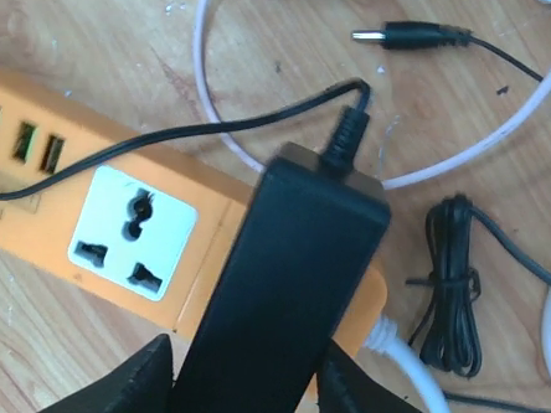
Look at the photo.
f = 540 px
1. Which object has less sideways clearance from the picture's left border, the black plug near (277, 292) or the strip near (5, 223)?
the strip
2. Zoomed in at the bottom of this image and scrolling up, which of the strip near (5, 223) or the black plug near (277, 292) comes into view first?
the black plug
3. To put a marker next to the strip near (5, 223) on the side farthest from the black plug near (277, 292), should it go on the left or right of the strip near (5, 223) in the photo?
left
